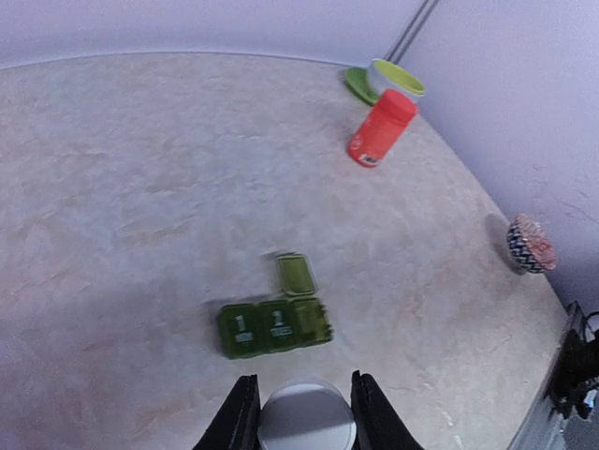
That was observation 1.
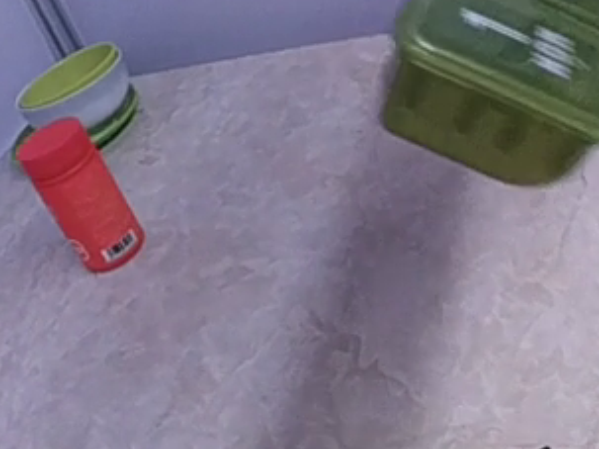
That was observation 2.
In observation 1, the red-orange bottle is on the right.
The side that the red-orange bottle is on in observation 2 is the left.
